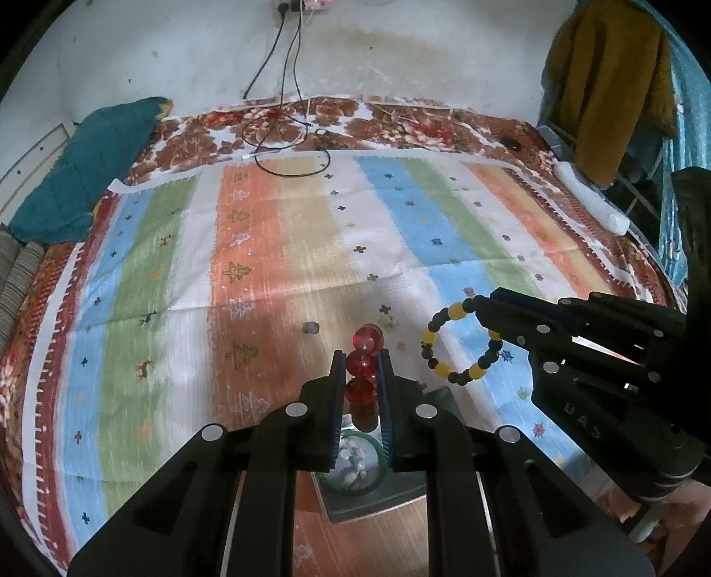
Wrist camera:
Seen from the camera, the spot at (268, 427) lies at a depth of 6.6 cm.
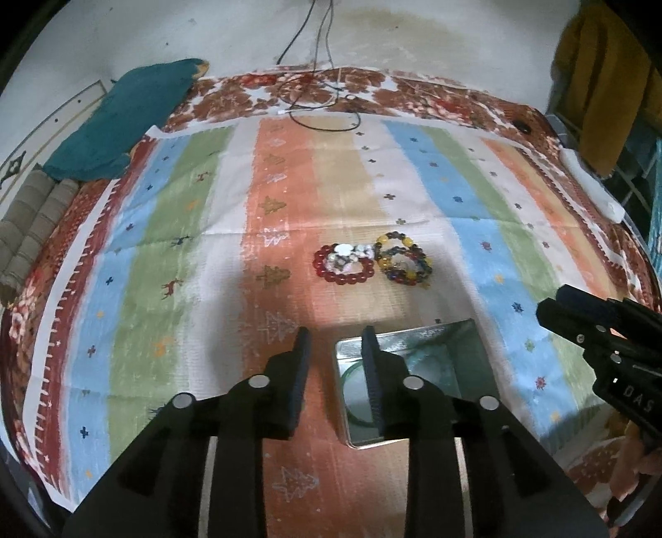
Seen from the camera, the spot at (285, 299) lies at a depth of 28.5 cm.
